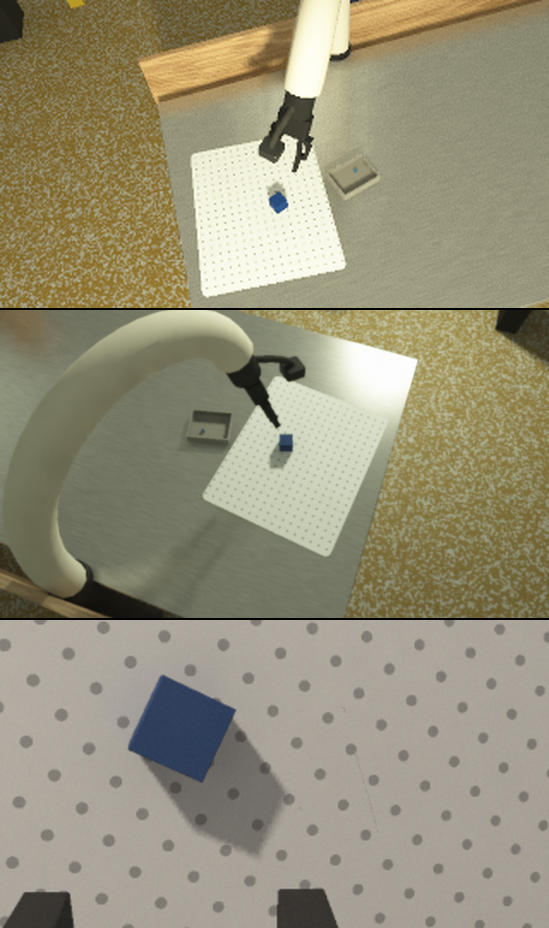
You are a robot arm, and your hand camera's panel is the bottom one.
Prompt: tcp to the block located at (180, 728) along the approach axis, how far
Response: I'd say 10.9 cm.

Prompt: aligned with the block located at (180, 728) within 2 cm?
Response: yes

